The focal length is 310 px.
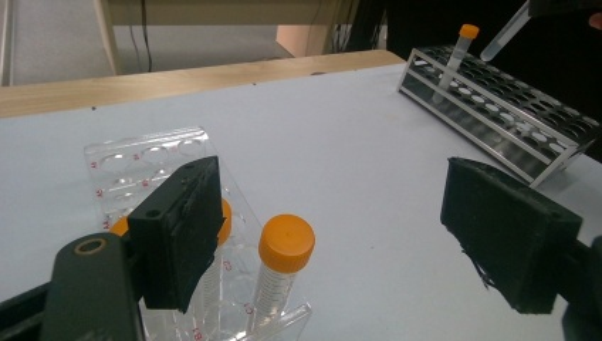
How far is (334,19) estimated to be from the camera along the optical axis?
1.721m

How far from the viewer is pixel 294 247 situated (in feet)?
0.376

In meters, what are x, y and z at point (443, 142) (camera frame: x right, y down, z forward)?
(0.195, -0.038, 0.419)

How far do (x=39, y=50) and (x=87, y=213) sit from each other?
79.62 inches

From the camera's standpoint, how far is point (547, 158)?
0.355 metres

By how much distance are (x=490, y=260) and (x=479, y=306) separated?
212mm

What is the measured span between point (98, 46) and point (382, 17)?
5.360 feet

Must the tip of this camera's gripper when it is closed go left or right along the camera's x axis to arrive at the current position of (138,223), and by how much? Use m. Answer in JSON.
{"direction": "left", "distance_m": 0.043}

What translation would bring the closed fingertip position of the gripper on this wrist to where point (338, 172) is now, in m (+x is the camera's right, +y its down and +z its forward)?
(0.032, 0.000, 0.225)

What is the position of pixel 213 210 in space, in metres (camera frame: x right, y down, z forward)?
(-0.025, 0.012, 0.088)

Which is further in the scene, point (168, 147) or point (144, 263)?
point (168, 147)

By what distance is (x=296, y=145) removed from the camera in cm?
35.7

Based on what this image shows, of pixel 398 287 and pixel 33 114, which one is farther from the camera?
pixel 33 114

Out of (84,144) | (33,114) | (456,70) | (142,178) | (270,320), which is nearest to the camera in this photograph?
(270,320)

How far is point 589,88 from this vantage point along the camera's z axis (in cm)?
84.7

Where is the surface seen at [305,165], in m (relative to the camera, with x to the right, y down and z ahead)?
(0.006, -0.005, 0.334)

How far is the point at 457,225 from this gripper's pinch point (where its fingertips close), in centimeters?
4.5

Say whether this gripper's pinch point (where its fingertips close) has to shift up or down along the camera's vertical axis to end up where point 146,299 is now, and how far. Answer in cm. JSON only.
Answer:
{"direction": "down", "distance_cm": 2.7}

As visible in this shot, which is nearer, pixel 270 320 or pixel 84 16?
pixel 270 320

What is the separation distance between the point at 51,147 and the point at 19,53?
1.913 meters

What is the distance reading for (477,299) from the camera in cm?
25.3

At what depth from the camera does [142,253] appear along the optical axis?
65mm

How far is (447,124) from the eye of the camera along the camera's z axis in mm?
458

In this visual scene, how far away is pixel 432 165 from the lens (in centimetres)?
37.7

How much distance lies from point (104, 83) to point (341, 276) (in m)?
0.393

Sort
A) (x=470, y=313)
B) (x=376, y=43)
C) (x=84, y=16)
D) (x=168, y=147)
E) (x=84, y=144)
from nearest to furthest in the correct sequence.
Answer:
(x=168, y=147)
(x=470, y=313)
(x=84, y=144)
(x=376, y=43)
(x=84, y=16)

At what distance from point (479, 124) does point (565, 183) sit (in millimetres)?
132
